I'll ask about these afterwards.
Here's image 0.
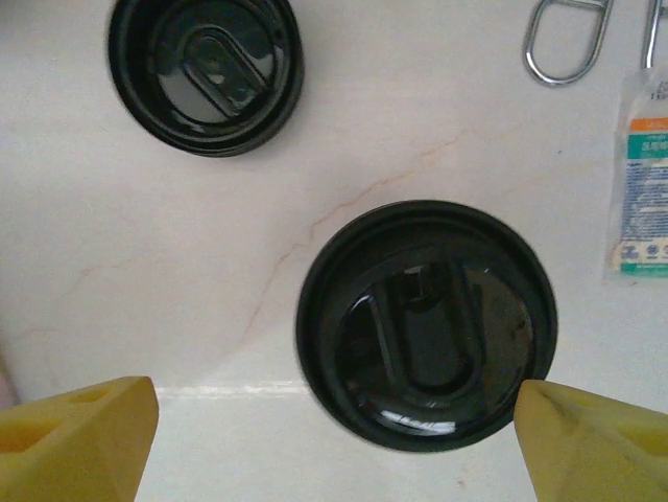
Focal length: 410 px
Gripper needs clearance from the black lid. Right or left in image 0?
Right.

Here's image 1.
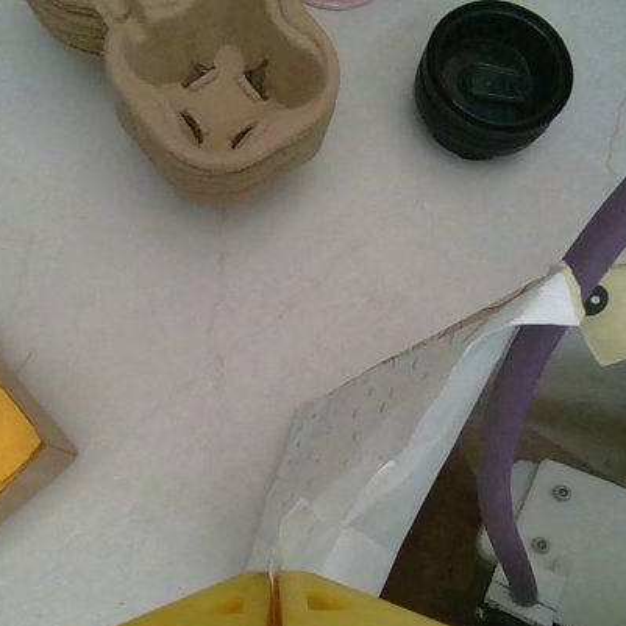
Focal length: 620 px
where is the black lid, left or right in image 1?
Right.

